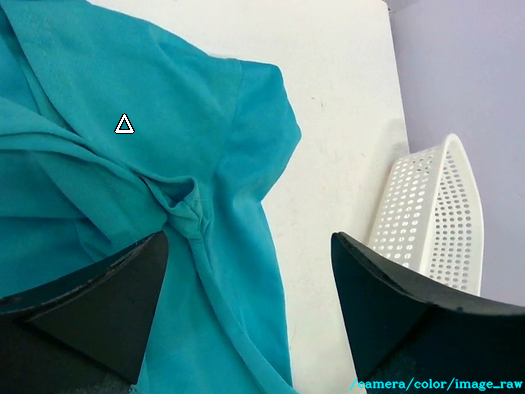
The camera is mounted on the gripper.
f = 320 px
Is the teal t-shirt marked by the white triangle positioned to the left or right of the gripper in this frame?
left
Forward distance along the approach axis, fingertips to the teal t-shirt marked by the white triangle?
6.4 cm
